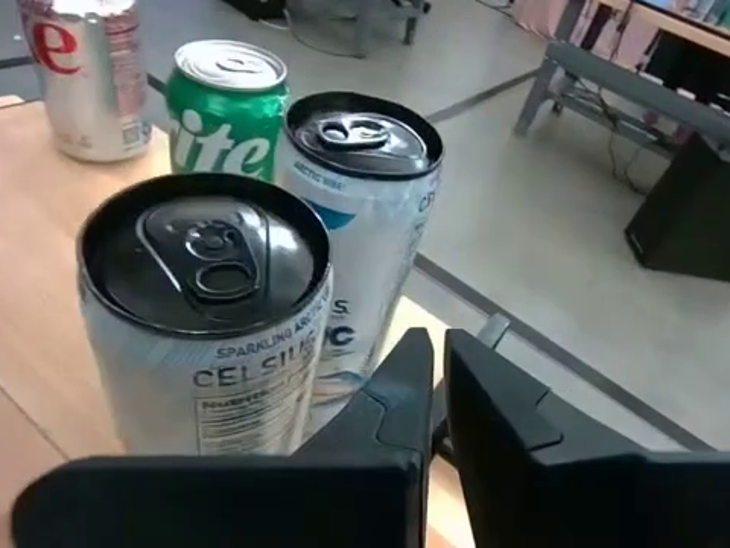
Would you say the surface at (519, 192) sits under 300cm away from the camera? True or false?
True
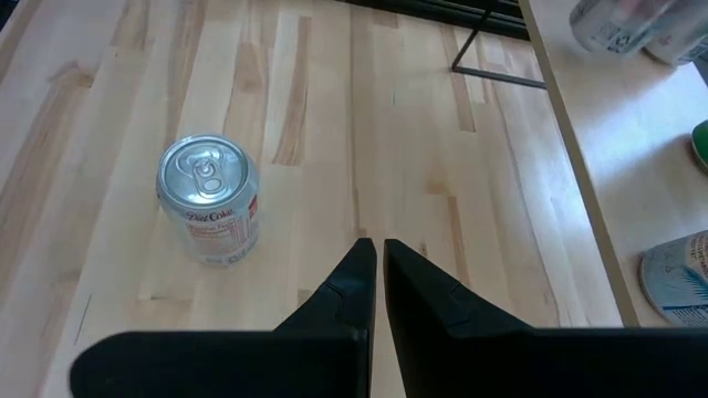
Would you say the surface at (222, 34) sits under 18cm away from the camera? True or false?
False
